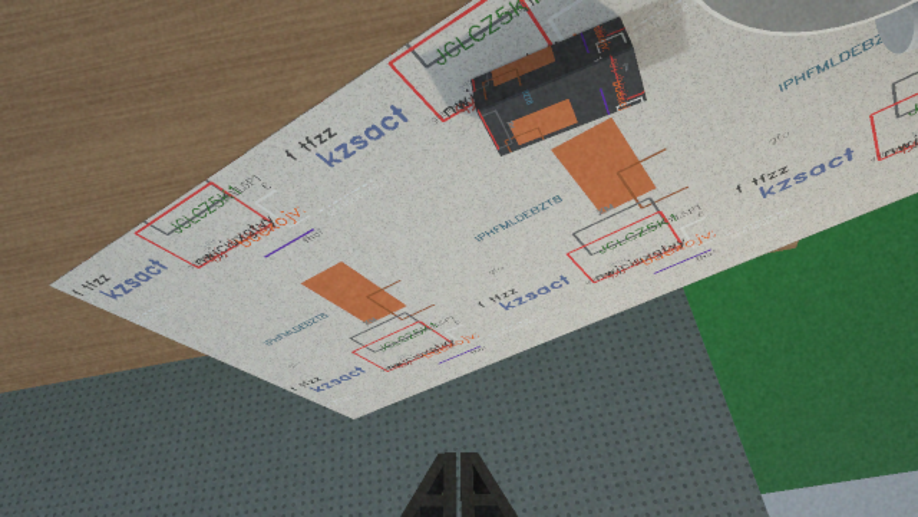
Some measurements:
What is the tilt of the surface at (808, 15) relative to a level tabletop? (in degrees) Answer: 84
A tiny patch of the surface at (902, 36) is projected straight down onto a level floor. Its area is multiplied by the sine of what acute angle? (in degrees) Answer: 0
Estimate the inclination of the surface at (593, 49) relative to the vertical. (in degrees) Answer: 0
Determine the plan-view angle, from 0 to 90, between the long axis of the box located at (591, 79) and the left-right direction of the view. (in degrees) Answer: 24
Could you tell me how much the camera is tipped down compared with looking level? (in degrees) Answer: 38
